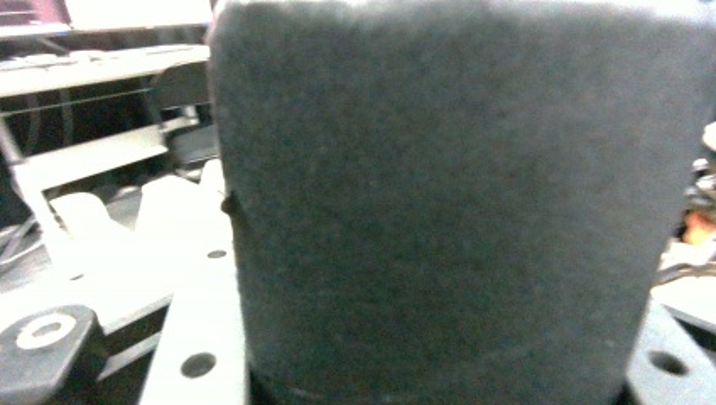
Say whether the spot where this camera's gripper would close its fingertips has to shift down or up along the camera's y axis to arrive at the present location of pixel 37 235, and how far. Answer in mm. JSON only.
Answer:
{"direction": "down", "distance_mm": 145}

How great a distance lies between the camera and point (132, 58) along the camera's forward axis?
4.730 feet

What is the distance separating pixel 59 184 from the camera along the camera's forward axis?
1570mm

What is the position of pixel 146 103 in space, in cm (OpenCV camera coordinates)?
(-102.5, -47.9, 176.0)

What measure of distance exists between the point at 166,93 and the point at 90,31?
56.5cm

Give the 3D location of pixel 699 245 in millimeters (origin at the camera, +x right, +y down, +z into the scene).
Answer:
(278, 35, 296)

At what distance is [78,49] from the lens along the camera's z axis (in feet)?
4.811

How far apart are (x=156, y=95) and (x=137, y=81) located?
547mm

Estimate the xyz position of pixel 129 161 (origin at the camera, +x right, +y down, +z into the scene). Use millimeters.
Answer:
(-1075, -196, 1711)

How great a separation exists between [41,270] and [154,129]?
74.7 cm

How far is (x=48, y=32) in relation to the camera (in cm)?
137.4

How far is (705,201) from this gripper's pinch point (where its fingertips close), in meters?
0.341

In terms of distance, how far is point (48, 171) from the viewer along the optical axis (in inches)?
60.47

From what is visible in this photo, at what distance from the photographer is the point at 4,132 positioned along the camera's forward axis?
1.381m

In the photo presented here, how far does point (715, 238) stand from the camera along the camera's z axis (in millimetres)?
292

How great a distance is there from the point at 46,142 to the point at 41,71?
546 millimetres

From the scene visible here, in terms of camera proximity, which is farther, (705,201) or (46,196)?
(46,196)

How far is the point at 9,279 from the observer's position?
137.8cm

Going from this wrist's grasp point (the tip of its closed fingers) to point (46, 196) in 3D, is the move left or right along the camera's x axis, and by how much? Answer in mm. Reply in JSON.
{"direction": "left", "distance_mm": 1371}

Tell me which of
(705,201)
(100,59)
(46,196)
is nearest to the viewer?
(705,201)

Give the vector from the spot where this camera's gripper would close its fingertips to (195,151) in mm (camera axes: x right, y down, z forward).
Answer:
(-738, -233, 1520)

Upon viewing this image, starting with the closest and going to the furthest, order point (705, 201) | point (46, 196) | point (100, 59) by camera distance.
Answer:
point (705, 201) < point (100, 59) < point (46, 196)

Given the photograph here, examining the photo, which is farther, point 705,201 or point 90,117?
point 90,117

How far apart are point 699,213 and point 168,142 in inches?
70.50

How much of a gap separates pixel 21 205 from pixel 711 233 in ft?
6.969

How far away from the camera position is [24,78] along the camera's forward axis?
110.9 centimetres
